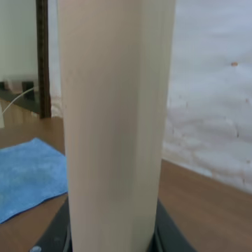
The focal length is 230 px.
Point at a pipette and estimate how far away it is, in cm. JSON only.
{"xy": [115, 119], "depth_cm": 5.6}
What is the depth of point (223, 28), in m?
0.447
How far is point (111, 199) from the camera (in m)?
0.062
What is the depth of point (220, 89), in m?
0.471
